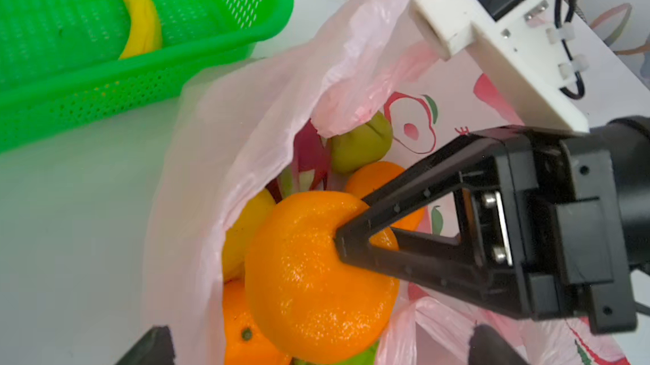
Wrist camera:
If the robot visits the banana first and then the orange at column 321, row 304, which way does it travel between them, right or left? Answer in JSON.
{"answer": "right"}
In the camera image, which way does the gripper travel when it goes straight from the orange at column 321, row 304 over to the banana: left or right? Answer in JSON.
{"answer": "left"}
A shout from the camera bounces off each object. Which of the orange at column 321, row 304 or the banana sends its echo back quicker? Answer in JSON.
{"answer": "the orange"}
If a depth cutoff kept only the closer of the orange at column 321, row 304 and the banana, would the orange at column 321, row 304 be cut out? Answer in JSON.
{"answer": "no"}
